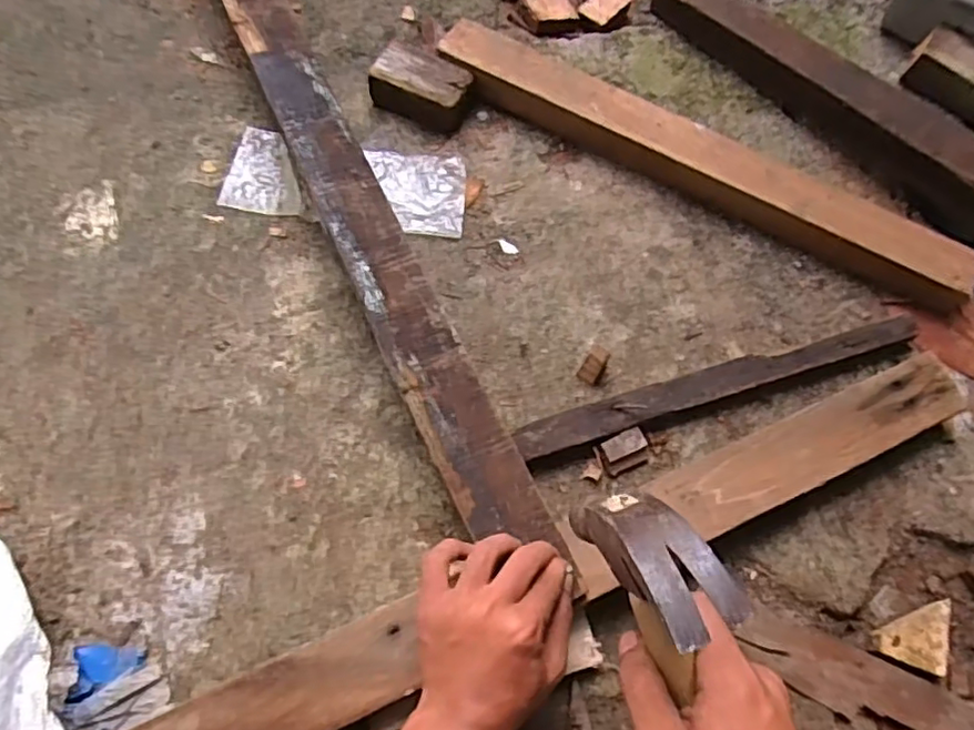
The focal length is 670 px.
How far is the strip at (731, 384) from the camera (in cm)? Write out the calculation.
Edge pixels: (517, 447), (909, 320)
Real span ≈ 36.9 cm
Apparent span = √((909 − 517)² + (447 − 320)²) = 412 px
Depth = focal length × real span / apparent span = 670 × 36.9 / 412 = 60.0 cm
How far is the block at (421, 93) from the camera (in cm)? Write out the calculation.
Edge pixels: (370, 66), (467, 110)
Real span ≈ 11.1 cm
Apparent span = √((467 − 370)² + (110 − 66)²) = 107 px
Depth = focal length × real span / apparent span = 670 × 11.1 / 107 = 69.5 cm
